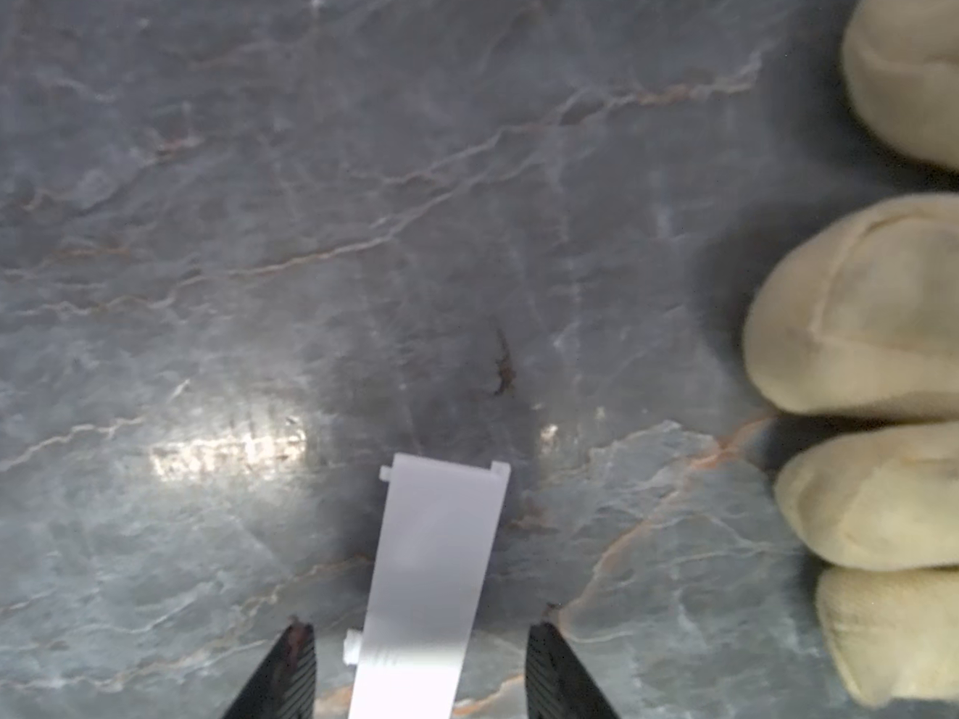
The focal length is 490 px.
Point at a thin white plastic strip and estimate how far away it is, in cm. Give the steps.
Position in the image: (444, 500)
Edge pixels: (362, 631), (466, 646)
Apparent size = sqrt((466 - 362)**2 + (646 - 631)**2) = 105 px
Real size ~ 2.4 cm
Distance from the camera = focal length * real size / apparent size = 490 * 2.4 / 105 = 11.2 cm
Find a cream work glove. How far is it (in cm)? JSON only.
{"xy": [932, 319], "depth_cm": 8.0}
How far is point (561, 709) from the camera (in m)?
0.071
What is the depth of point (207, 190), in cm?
8.9
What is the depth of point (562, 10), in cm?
8.1
